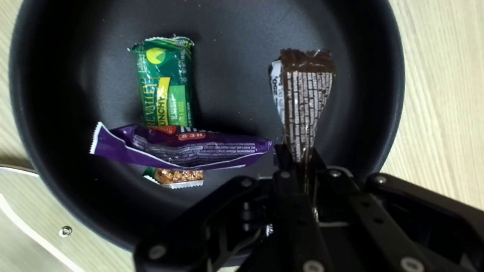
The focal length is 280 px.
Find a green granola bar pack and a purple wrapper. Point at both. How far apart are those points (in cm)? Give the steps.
Green granola bar pack: at (163, 53), depth: about 21.6 cm
Purple wrapper: at (168, 147), depth: about 21.8 cm
Gap across the image: about 7.4 cm
Depth gap = 21.8 - 21.6 = 0.2 cm
Total distance = sqrt(gap across the image^2 + depth gap^2) = sqrt(7.4^2 + 0.2^2) = 7.4 cm
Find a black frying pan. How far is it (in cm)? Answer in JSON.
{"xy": [74, 80], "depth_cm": 23.0}
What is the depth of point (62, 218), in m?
0.28
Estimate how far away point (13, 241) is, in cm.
28.5
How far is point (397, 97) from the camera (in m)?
0.21
